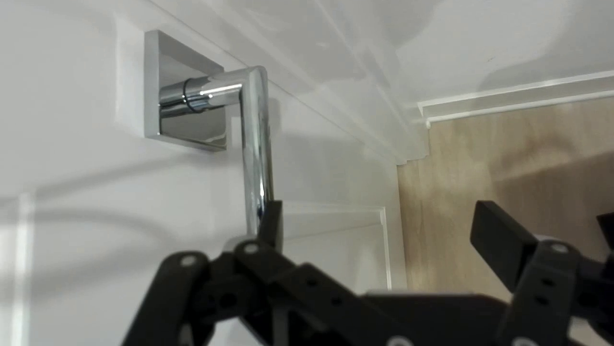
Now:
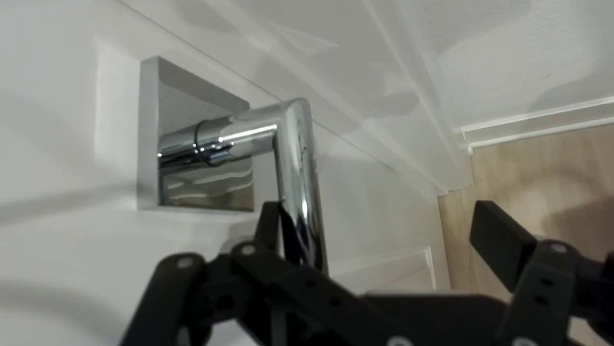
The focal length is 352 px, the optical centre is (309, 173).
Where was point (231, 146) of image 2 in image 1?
[209, 98]
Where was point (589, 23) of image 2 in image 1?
[521, 15]
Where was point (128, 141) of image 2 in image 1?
[137, 89]
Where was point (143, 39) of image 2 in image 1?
[146, 16]
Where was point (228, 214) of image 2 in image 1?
[206, 150]
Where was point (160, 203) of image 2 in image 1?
[160, 133]
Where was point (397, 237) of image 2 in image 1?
[352, 194]
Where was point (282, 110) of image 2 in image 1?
[246, 74]
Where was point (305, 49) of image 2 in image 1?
[268, 28]
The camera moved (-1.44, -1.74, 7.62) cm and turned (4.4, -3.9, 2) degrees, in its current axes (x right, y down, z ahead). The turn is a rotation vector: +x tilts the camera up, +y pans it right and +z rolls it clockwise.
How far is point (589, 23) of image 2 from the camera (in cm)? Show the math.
Same point in image 1: (521, 15)
Lens distortion: small
With the camera's turn undone = (521, 15) rotated by (-4.4, 3.9, -2) degrees = (542, 33)
Disparity in x = 542 - 589 = -47 px
Pixels from centre = 542 - 309 = 233 px
Depth = (focal length · move right - pixels from centre · move ahead) / disparity = (352 · (-1.44) - 233 · 7.62) / (-47) = (-506.88 - 1775.46) / (-47) = -2282.34 / (-47) = 48.6 cm
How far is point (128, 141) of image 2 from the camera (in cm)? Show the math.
Same point in image 1: (137, 89)
Lens distortion: small
With the camera's turn undone = (137, 89) rotated by (-4.4, 3.9, -2) degrees = (166, 125)
Disparity in x = 166 - 128 = 38 px
Pixels from centre = 166 - 309 = -143 px
Depth = (focal length · move right - pixels from centre · move ahead) / disparity = (352 · (-1.44) - (-143) · 7.62) / 38 = (-506.88 - (-1089.66)) / 38 = 582.78 / 38 = 15.3 cm
